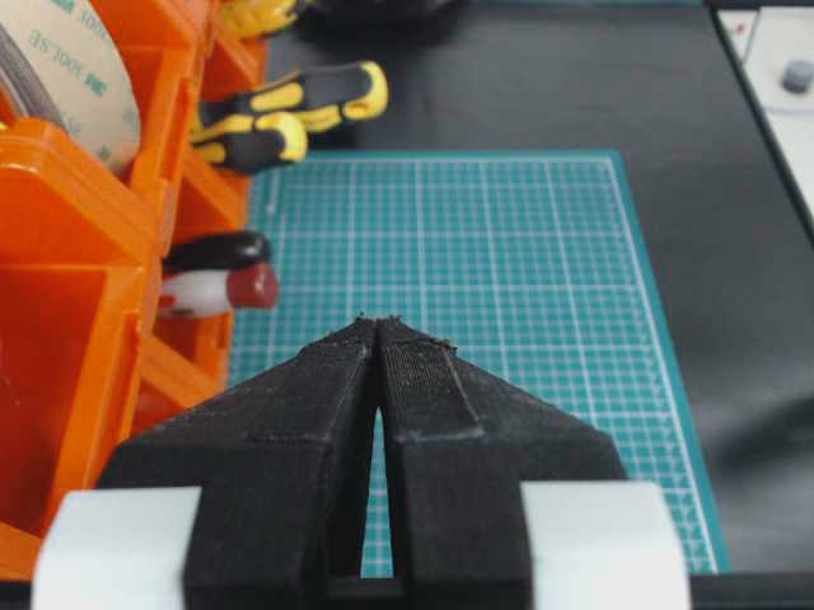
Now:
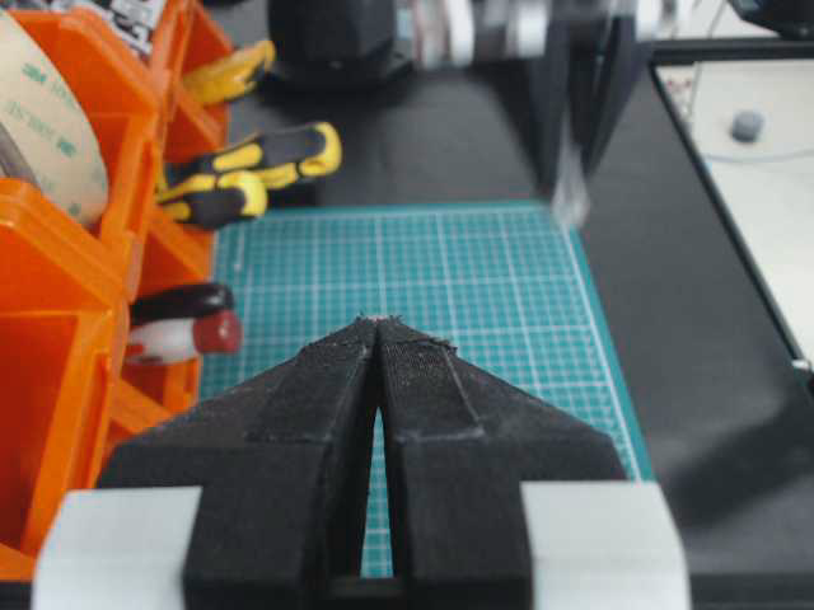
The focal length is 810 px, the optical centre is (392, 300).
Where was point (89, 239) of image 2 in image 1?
[120, 188]
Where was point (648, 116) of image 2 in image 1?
[707, 63]
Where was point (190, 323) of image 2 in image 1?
[223, 275]
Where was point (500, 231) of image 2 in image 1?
[546, 182]
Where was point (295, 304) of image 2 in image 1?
[331, 252]
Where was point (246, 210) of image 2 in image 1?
[285, 154]
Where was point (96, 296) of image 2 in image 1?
[126, 251]
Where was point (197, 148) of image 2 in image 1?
[234, 85]
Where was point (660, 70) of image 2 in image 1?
[722, 14]
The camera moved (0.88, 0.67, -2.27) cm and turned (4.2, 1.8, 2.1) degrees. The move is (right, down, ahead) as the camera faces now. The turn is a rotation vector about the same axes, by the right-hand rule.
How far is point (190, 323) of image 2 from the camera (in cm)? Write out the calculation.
Match in image 1: (223, 275)
Lens distortion: small
Corrected for the turn = (223, 275) rotated by (-4.2, -1.8, -2.1) degrees = (196, 341)
Disparity in y = 341 - 323 = 18 px
Pixels from centre = 341 - 300 = 41 px
Depth = (focal length * move down - pixels from centre * move ahead) / disparity = (810 * 0.67 - 41 * (-2.27)) / 18 = (542.7 - (-93.07)) / 18 = 635.77 / 18 = 35.3 cm
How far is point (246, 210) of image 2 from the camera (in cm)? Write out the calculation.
Match in image 1: (285, 154)
Lens distortion: small
Corrected for the turn = (285, 154) rotated by (-4.2, -1.8, -2.1) degrees = (256, 219)
Disparity in x = 256 - 246 = 10 px
Pixels from centre = 256 - 392 = -136 px
Depth = (focal length * move right - pixels from centre * move ahead) / disparity = (810 * 0.88 - (-136) * (-2.27)) / 10 = (712.8 - 308.72) / 10 = 404.08 / 10 = 40.4 cm
